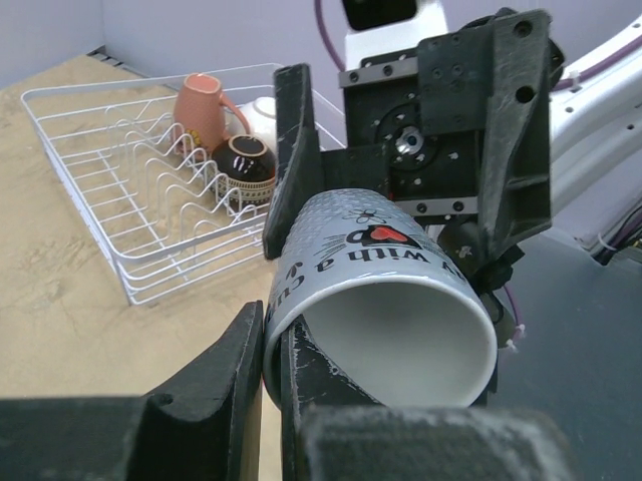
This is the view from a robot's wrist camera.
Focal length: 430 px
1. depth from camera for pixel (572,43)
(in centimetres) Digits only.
63
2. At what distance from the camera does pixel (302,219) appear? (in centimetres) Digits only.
18
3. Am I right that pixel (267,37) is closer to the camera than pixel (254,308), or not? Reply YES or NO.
NO
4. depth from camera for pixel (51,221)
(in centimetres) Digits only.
52
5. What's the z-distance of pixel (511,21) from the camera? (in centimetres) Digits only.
21
